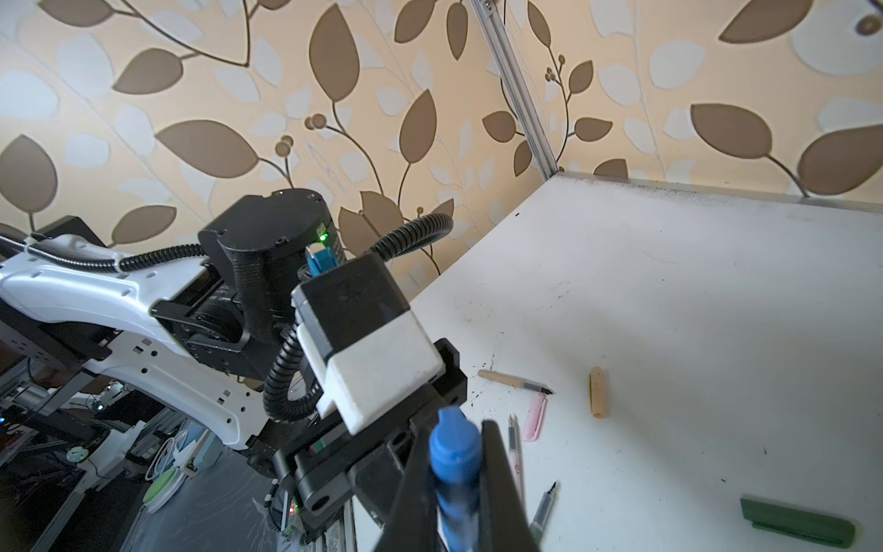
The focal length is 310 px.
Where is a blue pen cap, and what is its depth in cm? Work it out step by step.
Position in the image: (455, 441)
Edge pixels: (429, 446), (481, 443)
Apparent size = sqrt((481 - 429)^2 + (446 - 443)^2) = 52 px
True size: about 1.2 cm
Depth = focal length * true size / apparent size = 310 * 1.2 / 52 = 7.2 cm
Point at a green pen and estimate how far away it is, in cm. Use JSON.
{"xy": [544, 507], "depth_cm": 31.6}
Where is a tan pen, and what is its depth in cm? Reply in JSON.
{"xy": [495, 376], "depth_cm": 45.8}
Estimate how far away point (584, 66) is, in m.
0.584
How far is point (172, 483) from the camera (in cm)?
70.3
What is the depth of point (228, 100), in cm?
57.4
